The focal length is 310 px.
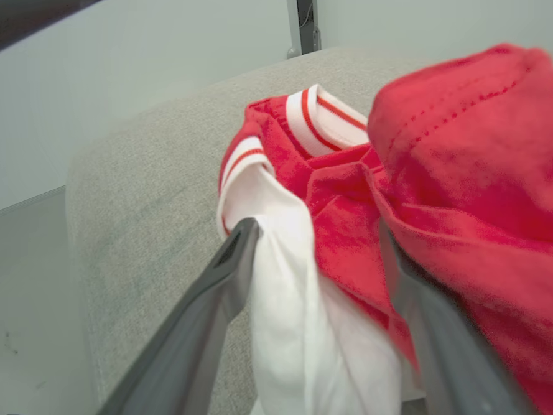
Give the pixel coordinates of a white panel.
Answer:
[288, 277]

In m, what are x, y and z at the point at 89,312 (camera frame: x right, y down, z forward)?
(-0.122, 0.069, 0.212)

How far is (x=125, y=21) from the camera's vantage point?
0.66 metres

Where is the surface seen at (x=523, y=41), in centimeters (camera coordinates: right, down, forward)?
(45.2, -30.5, 50.5)

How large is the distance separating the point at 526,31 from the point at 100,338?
0.75 m

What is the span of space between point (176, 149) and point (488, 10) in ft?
2.10

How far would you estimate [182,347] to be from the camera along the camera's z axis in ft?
0.22

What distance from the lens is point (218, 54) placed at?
2.584 ft

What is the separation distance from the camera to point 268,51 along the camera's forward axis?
2.768 ft

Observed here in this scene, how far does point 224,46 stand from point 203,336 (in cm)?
84.4

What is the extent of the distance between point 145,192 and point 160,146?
67mm

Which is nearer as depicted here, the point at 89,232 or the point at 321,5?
the point at 89,232

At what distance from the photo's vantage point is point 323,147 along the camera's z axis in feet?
0.47

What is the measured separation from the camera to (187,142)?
315mm

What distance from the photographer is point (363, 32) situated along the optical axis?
81.8cm

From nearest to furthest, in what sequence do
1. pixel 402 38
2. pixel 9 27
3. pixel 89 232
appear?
pixel 9 27, pixel 89 232, pixel 402 38

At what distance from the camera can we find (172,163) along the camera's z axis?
0.29 meters
